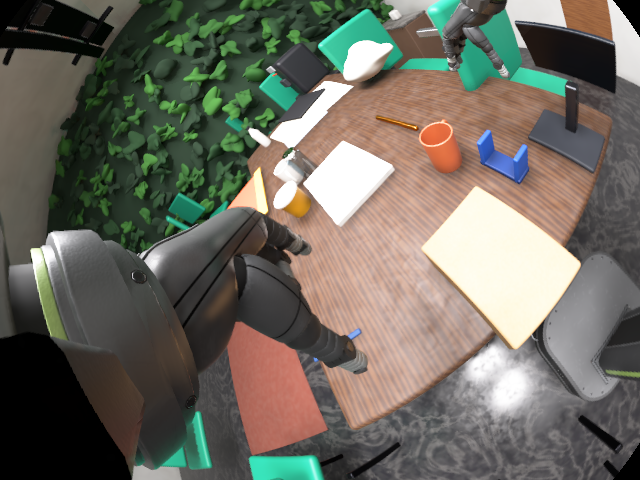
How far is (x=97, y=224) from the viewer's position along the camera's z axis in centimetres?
212.3

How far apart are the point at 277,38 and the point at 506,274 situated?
9.239 feet

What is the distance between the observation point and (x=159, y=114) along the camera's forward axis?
6.328 ft

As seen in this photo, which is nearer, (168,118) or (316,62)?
(316,62)

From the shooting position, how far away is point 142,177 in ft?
7.35

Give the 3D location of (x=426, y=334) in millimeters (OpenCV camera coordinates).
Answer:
(190, 169, 354)

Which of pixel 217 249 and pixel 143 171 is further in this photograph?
pixel 143 171

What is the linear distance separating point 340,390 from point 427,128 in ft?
1.98

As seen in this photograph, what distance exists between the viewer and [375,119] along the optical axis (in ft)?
2.45

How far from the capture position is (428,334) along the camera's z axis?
35.1 cm

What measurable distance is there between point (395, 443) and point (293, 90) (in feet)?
8.92

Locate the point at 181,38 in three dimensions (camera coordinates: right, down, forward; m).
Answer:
(-1.464, -2.129, 1.412)

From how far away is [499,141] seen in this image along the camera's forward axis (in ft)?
1.25

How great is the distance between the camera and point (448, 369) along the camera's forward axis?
298 millimetres

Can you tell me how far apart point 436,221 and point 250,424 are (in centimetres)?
199.7

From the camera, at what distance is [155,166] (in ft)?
6.85

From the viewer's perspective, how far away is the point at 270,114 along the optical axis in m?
2.32

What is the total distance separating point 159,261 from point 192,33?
284.0 centimetres

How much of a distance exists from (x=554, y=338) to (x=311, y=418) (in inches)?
52.89

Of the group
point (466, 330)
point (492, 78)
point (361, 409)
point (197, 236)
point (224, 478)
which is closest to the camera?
point (197, 236)

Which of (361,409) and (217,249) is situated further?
(361,409)

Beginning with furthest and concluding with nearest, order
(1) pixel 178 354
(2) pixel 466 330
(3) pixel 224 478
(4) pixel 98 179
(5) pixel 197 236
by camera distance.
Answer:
(4) pixel 98 179, (3) pixel 224 478, (2) pixel 466 330, (5) pixel 197 236, (1) pixel 178 354

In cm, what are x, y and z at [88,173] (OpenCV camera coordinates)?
(-306.3, -88.0, 180.8)
